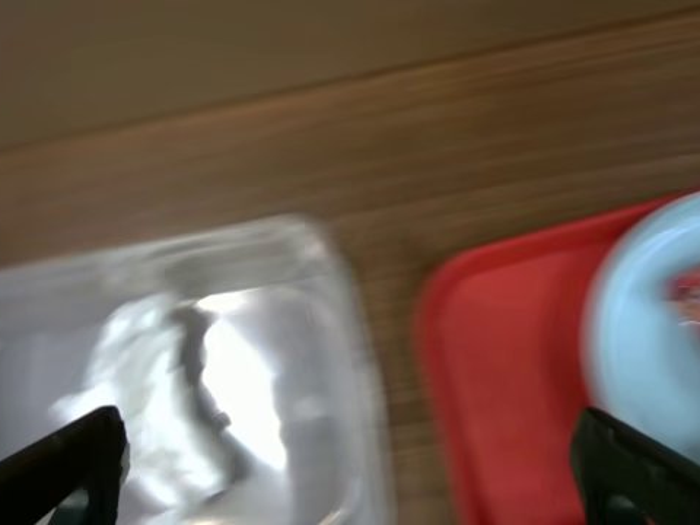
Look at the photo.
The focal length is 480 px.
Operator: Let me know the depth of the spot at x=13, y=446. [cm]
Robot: 32.3 cm
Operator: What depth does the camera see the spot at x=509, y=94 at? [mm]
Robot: 313 mm
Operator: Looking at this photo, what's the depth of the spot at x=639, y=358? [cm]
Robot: 26.6 cm
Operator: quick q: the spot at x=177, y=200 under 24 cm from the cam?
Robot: no
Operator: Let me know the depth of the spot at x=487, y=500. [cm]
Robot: 27.1 cm
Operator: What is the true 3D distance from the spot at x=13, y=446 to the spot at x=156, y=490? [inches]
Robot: 5.1 in
